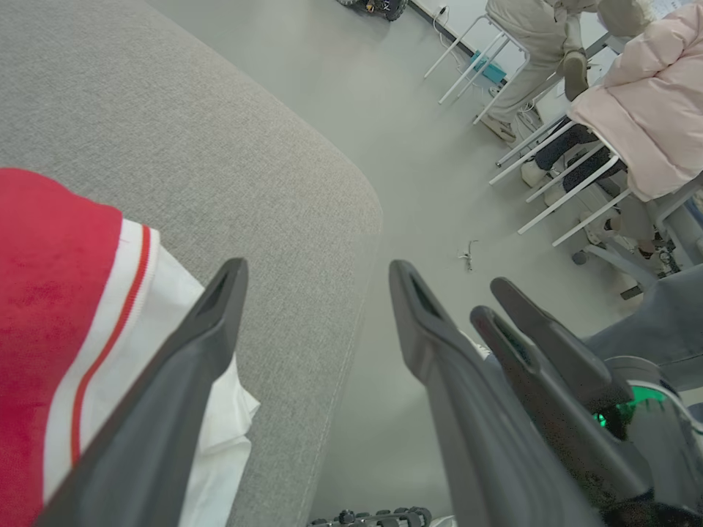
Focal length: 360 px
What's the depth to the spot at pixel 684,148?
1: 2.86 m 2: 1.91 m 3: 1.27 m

3

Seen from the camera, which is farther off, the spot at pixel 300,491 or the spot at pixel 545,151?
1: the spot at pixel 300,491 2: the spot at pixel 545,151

2

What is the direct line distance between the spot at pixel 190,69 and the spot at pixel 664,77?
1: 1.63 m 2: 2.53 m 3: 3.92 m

1

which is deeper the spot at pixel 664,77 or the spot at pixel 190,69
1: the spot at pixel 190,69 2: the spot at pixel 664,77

2

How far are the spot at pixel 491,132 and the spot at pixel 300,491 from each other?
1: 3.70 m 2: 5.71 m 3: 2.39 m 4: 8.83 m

3

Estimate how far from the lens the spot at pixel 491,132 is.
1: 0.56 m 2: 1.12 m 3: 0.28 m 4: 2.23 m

4

